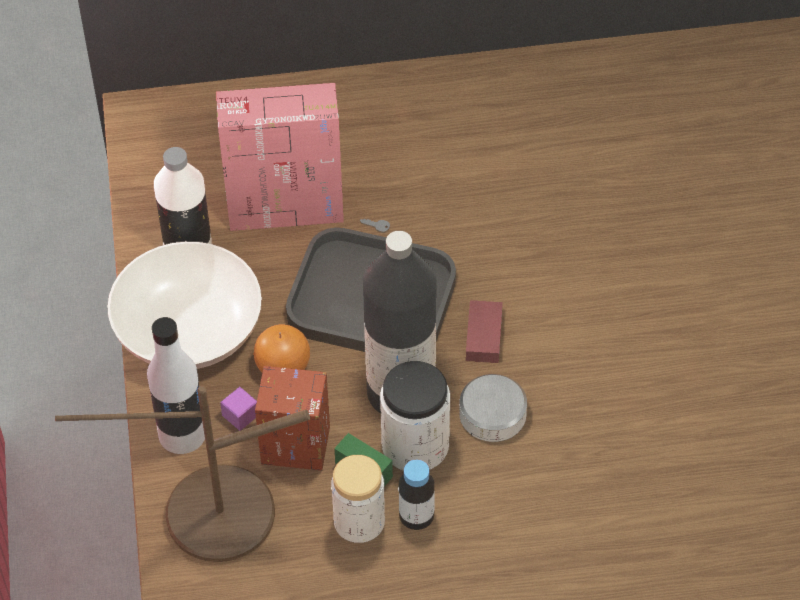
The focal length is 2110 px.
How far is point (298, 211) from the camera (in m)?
2.836
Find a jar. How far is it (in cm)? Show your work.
Position in the image: (415, 414)
Endpoints: (415, 361), (415, 459)
Span in pixels = 459 − 361 = 98 px
Physical span ≈ 12.4 cm
Distance from the camera = focal length × physical span ÷ span in pixels = 2110 × 12.4 ÷ 98 = 267.0 cm
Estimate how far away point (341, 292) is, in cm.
279.0
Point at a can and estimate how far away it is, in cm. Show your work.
Position in the image: (493, 407)
Endpoints: (459, 408), (526, 408)
Span in pixels = 526 − 459 = 67 px
Physical span ≈ 8.4 cm
Distance from the camera = focal length × physical span ÷ span in pixels = 2110 × 8.4 ÷ 67 = 264.5 cm
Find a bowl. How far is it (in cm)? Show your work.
Position in the image: (187, 295)
Endpoints: (109, 296), (259, 311)
Span in pixels = √((259 − 109)² + (311 − 296)²) = 151 px
Physical span ≈ 19.5 cm
Distance from the camera = focal length × physical span ÷ span in pixels = 2110 × 19.5 ÷ 151 = 272.5 cm
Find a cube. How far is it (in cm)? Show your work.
Position in the image: (239, 408)
Endpoints: (228, 419), (250, 397)
Span in pixels = √((250 − 228)² + (419 − 397)²) = 31 px
Physical span ≈ 4.0 cm
Distance from the camera = focal length × physical span ÷ span in pixels = 2110 × 4.0 ÷ 31 = 272.3 cm
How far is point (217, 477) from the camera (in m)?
2.514
